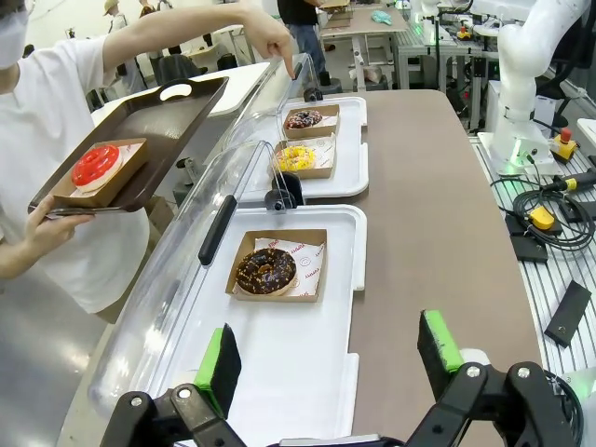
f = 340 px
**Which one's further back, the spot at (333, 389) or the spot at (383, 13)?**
The spot at (383, 13)

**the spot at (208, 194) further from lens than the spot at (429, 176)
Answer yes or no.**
No

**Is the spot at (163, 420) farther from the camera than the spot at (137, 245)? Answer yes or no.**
No

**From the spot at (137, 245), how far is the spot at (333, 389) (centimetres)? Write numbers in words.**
Sixty-one centimetres

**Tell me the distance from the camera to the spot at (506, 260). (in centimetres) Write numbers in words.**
Forty-seven centimetres

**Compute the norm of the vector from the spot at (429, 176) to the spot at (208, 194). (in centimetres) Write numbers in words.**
Forty-five centimetres

